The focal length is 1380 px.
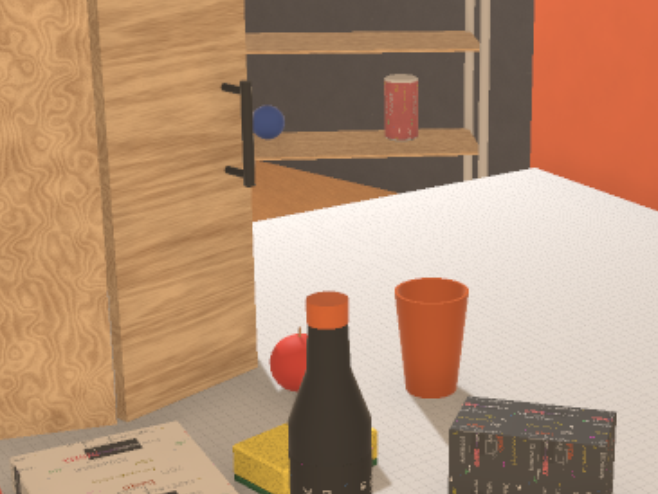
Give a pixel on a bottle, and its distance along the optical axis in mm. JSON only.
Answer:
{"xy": [330, 466], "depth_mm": 988}

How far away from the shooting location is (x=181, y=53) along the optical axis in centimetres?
127.4

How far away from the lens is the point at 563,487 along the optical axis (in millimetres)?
1105

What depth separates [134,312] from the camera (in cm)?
130.1

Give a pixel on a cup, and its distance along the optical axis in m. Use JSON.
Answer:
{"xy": [431, 334], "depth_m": 1.327}

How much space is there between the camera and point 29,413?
130.4cm

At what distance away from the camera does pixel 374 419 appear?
1319 mm

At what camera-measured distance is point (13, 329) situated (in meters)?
1.28

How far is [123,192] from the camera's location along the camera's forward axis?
4.140ft

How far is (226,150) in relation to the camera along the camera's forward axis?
4.395 ft
